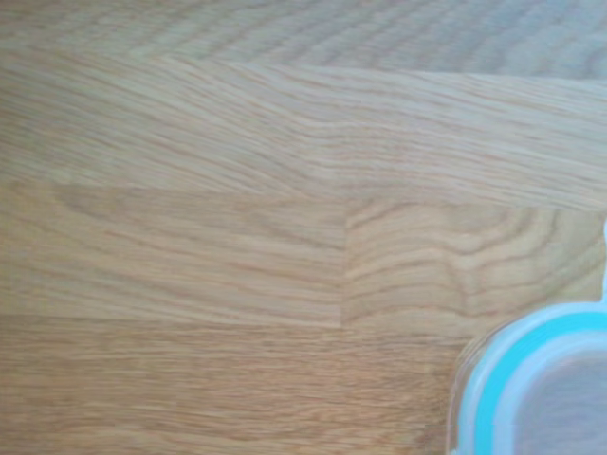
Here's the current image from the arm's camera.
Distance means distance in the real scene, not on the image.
(1) I'm wondering how far pixel (x=575, y=143) is from pixel (x=125, y=361).
Solution: 7.6 inches
(2) How far does pixel (x=57, y=79) lie from the point of view of this shot?
Solution: 8.6 inches
(3) please estimate depth for pixel (x=2, y=305)
Solution: 8.5 inches
(4) How far into the scene is pixel (x=125, y=361), counting from the camera?
Solution: 8.6 inches
(5) Pixel (x=369, y=411) from pixel (x=57, y=79), distance?
Solution: 6.9 inches
(6) What's the 3D distance pixel (x=169, y=399) to pixel (x=491, y=315)?
Solution: 5.0 inches
(7) What's the z-distance of pixel (x=369, y=411) from the camera?
Solution: 8.6 inches
(8) I want to know how far pixel (x=491, y=315) is from the camera.
Solution: 8.7 inches
